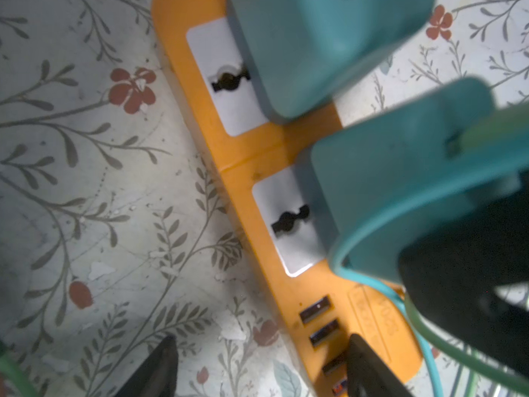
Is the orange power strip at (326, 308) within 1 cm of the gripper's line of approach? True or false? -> False
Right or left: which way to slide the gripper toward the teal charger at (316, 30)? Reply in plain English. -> For the teal charger at (316, 30), it's right.
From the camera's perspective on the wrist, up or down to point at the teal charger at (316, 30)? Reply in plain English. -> Move up in the image.
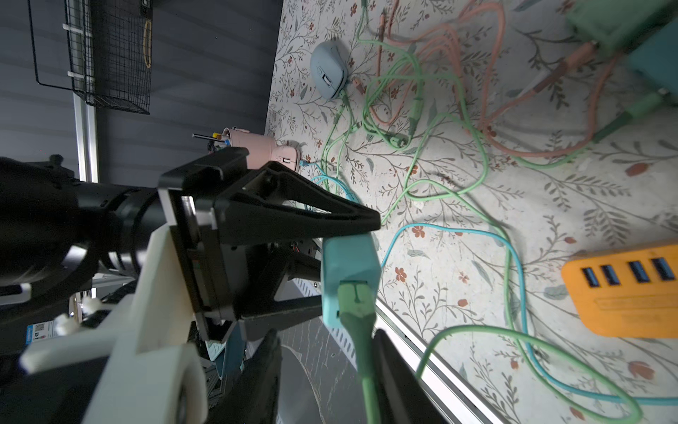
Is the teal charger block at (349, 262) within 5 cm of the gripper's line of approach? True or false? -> True
